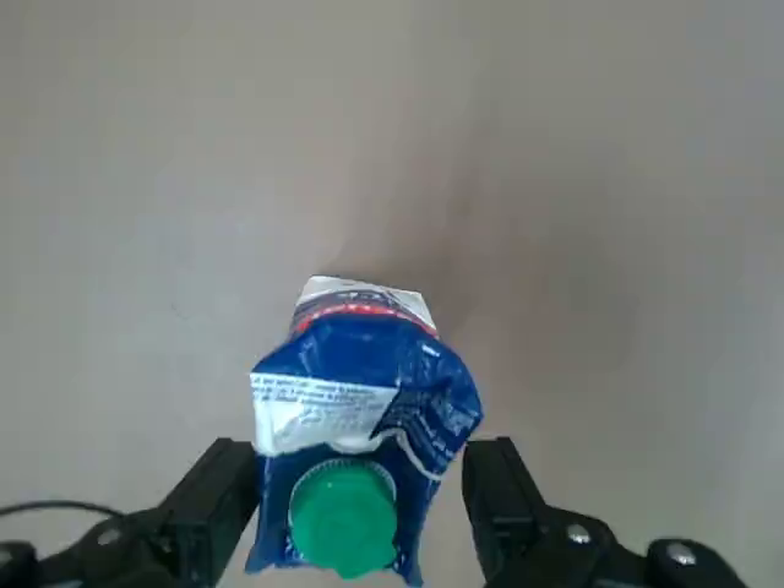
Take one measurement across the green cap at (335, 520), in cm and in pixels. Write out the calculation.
True span ~ 3.1 cm
Edge pixels: (292, 526), (395, 513)
Span in pixels = sqrt((395 - 292)**2 + (526 - 513)**2) = 104 px
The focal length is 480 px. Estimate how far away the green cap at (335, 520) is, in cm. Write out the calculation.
Distance = focal length * true span / span in pixels = 480 * 3.1 / 104 = 14.3 cm
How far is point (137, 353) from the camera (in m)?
0.310
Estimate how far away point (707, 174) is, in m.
0.325
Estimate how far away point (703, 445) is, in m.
0.351
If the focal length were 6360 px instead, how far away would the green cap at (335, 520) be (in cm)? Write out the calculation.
Distance = focal length * true span / span in pixels = 6360 * 3.1 / 104 = 189.6 cm
